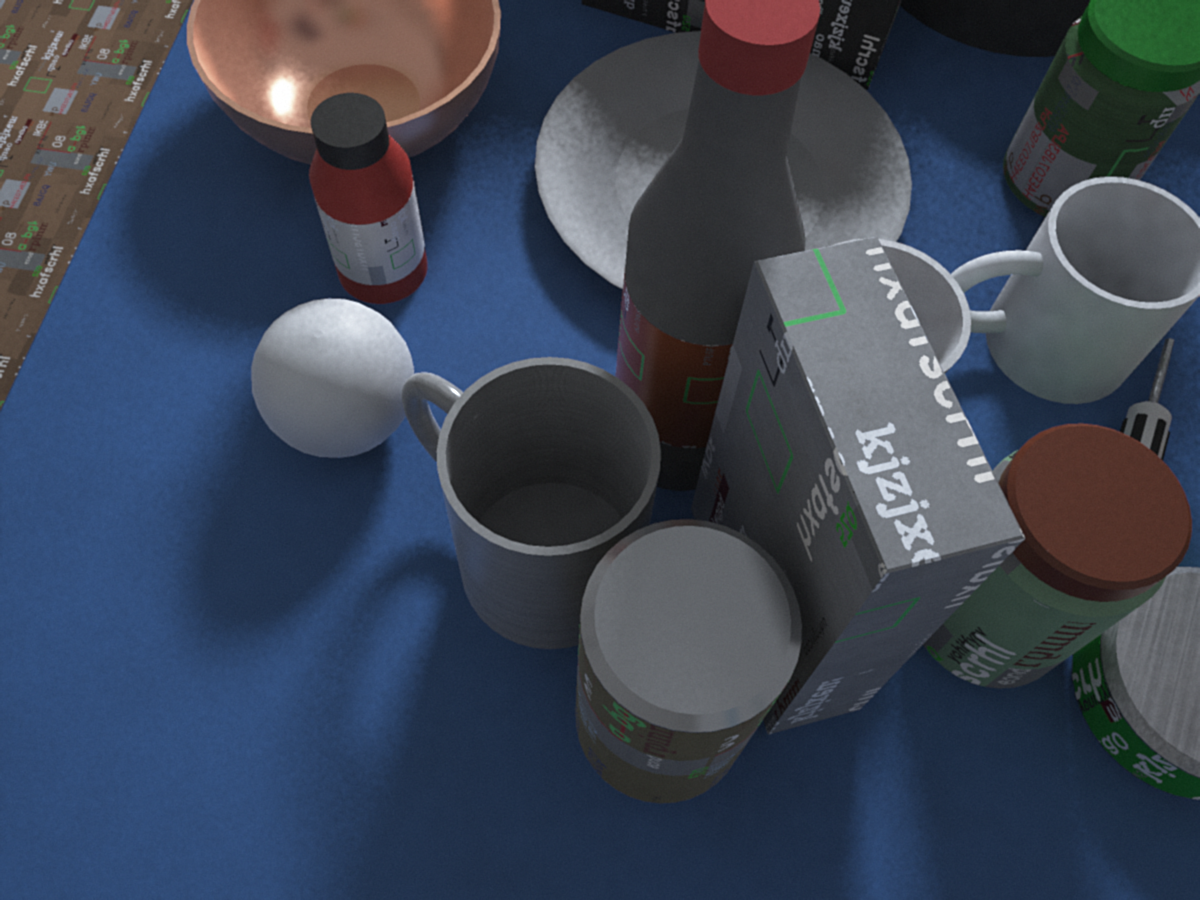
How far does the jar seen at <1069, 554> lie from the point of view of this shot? around 341 millimeters
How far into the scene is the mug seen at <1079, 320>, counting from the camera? around 451 millimeters
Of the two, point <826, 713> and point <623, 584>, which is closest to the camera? point <623, 584>
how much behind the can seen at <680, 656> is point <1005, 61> around 292 millimeters
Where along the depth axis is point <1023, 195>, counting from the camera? around 544 millimeters
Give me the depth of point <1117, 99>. around 474 millimeters
